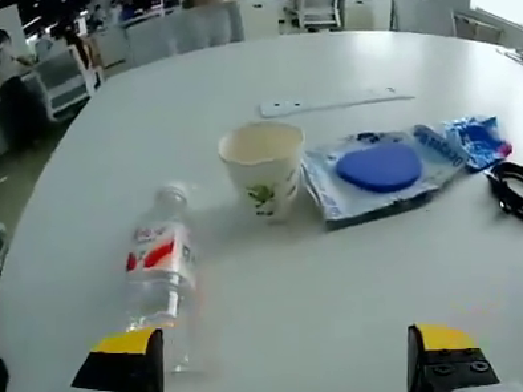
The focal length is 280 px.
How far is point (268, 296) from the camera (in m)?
0.220
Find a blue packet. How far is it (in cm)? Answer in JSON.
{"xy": [474, 140], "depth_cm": 33.9}
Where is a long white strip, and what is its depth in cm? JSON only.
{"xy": [328, 101], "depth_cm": 44.9}
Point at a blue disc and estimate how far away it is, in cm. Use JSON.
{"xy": [377, 170], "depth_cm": 30.2}
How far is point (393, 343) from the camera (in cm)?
18.3
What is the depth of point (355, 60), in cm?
61.3
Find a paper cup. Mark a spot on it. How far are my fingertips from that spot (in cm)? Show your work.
Where the fingertips would meet: pixel (280, 314), depth ≈ 12.4 cm
Paper cup: pixel (262, 166), depth ≈ 21.5 cm
Ahead = object depth − fingertip depth = 21.5 − 12.4 = 9.1 cm
Right of the fingertips ≈ -1.6 cm
Down from the fingertips ≈ -8.1 cm
Total distance = √(ahead² + right² + down²) = √(9.1² + (-1.6)² + (-8.1)²) = 12.3 cm
